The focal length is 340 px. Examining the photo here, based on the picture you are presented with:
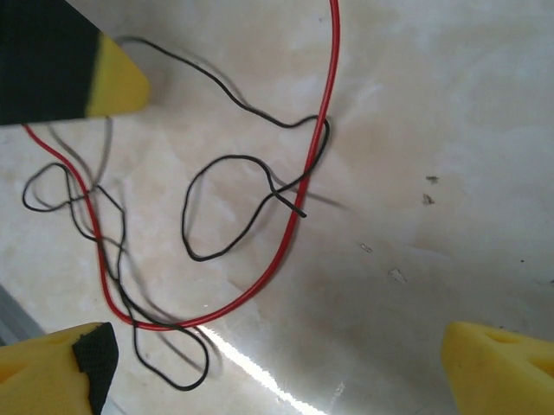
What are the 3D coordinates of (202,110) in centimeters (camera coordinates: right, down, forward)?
(-4.0, -5.4, 18.1)

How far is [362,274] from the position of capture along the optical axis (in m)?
0.136

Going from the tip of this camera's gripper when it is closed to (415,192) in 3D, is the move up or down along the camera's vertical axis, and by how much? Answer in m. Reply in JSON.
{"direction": "up", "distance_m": 0.043}

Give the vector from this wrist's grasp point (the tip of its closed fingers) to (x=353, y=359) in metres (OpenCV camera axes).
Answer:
(0.029, 0.022, 0.038)

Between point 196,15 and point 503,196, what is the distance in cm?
18.4

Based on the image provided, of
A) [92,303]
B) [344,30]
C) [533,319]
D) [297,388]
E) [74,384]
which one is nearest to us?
[74,384]

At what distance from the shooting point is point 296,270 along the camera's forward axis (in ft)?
0.479

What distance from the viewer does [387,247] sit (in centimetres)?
13.4

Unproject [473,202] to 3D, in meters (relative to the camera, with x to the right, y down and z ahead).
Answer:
(0.073, -0.003, 0.126)

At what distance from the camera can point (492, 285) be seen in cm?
11.9

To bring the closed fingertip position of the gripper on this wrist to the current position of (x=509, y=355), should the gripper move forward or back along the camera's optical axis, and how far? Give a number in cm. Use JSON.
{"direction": "back", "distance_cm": 2.3}

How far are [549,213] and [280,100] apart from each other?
11.7 centimetres

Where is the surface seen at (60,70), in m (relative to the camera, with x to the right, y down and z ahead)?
(-0.084, -0.055, 0.130)

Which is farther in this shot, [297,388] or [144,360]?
[144,360]

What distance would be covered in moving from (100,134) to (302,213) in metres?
0.142

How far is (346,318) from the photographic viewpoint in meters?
0.135

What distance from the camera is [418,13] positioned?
0.483ft

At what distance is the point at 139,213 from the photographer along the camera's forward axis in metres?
0.184

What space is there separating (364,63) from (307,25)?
0.038 metres

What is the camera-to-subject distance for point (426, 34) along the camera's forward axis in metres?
0.144

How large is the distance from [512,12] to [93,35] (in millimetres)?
166

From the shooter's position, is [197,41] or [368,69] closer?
[368,69]

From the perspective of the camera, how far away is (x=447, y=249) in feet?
0.414

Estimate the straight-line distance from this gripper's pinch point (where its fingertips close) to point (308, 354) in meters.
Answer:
0.051

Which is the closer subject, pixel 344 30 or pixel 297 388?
pixel 297 388

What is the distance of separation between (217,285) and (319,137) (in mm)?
82

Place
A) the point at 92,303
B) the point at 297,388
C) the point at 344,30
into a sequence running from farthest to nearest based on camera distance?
the point at 92,303 → the point at 344,30 → the point at 297,388
